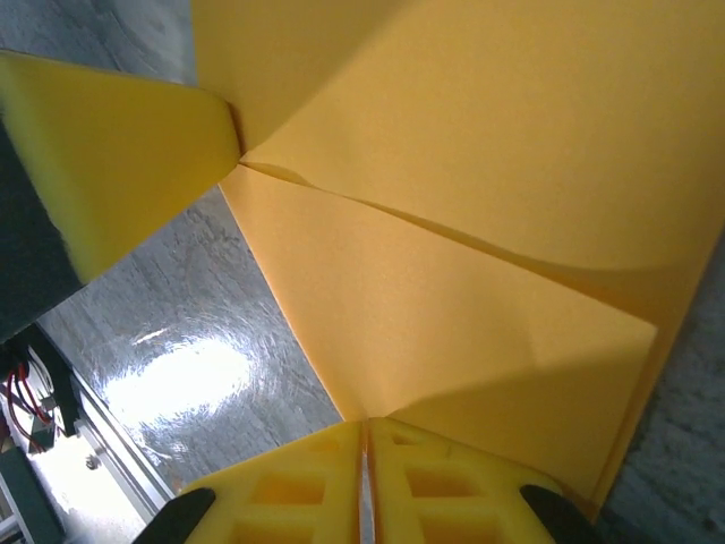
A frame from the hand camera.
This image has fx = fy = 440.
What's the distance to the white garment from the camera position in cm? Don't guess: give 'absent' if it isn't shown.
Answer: absent
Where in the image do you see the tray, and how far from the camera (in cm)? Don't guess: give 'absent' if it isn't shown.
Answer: absent
How far from the camera would you say the spot at (512, 260) is in cm?
Answer: 6.1 cm.
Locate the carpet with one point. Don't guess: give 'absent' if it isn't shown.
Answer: absent
